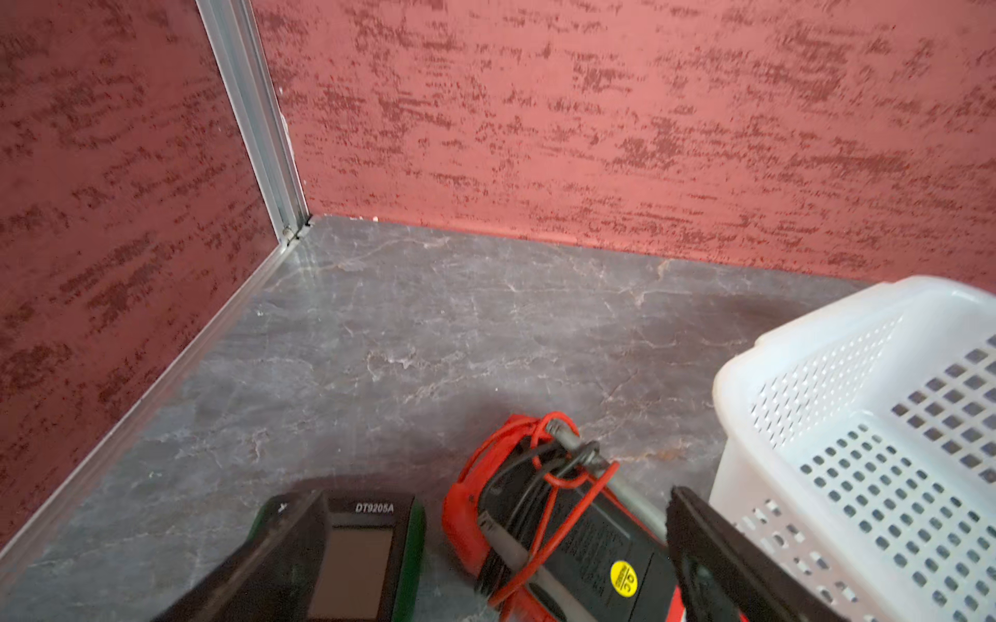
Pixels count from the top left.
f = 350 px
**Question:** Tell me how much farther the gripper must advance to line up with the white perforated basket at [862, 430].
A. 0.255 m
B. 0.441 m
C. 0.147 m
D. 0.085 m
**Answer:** C. 0.147 m

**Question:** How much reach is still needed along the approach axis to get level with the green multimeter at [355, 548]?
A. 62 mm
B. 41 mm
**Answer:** B. 41 mm

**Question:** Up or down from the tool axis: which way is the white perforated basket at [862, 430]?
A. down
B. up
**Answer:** A. down

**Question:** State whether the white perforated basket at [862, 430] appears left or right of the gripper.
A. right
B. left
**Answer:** A. right

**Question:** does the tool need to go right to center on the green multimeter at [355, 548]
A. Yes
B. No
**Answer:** B. No

